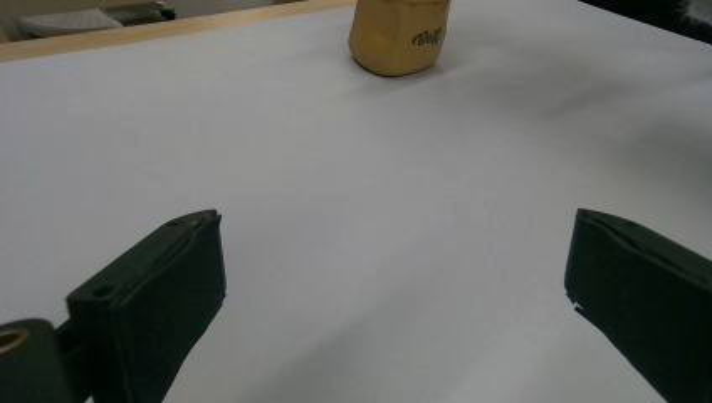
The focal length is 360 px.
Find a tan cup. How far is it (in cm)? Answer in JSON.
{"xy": [398, 27], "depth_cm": 28.2}
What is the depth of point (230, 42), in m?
0.335
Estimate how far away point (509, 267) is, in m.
0.179
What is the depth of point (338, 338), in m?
0.146
